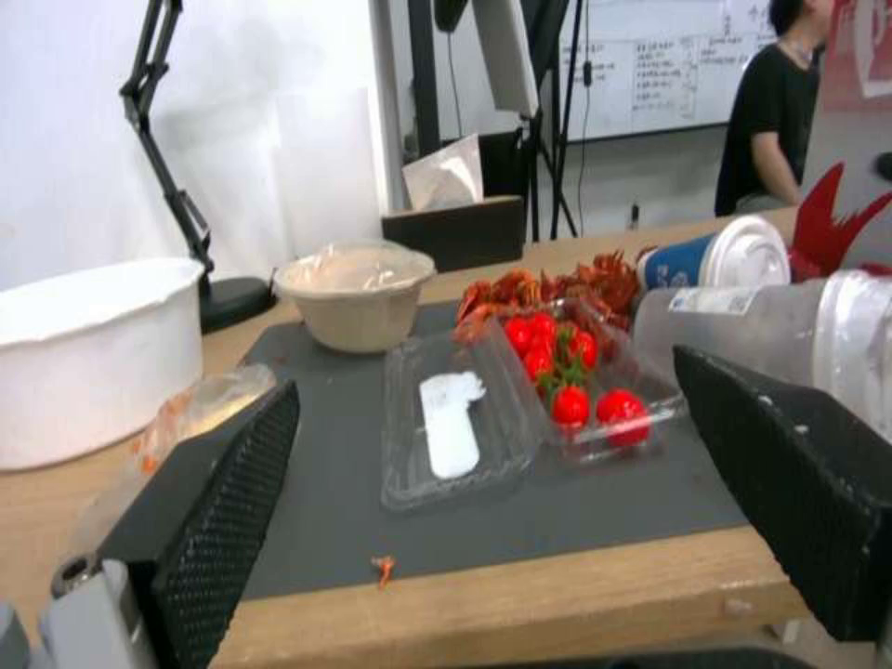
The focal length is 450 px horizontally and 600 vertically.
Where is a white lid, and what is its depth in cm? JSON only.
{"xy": [748, 254], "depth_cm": 38.0}
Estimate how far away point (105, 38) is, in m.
0.73
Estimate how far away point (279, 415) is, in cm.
11.1
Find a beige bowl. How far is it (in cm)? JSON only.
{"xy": [354, 291], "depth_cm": 44.3}
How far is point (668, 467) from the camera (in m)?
0.29
